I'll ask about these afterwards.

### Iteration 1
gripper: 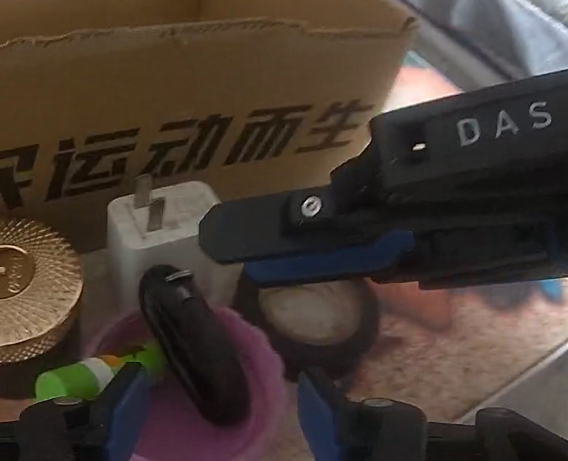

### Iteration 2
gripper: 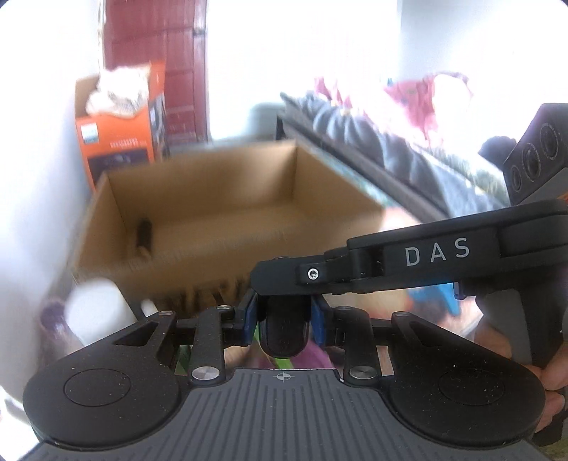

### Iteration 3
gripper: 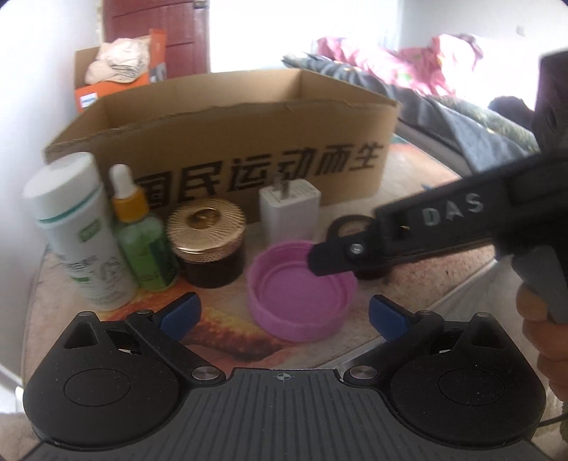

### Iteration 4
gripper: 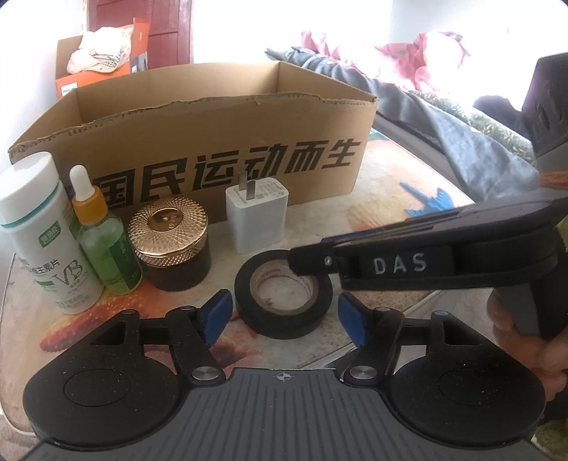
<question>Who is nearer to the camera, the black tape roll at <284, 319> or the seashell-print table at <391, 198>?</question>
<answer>The black tape roll.</answer>
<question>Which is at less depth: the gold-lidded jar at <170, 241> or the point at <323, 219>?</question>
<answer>The gold-lidded jar at <170, 241>.</answer>
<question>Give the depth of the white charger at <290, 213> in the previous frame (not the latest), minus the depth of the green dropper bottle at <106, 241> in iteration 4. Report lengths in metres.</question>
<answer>0.062m.</answer>
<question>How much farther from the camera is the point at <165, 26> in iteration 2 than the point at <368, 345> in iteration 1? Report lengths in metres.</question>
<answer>1.061m.</answer>
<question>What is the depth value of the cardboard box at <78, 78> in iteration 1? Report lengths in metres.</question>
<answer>About 0.165m.</answer>
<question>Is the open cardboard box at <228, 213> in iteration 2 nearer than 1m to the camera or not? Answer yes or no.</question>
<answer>Yes.</answer>
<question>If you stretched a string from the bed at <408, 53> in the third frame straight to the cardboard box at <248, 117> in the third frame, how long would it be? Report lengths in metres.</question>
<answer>About 1.282m.</answer>
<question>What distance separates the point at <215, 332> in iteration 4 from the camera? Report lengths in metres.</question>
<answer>About 0.113m.</answer>
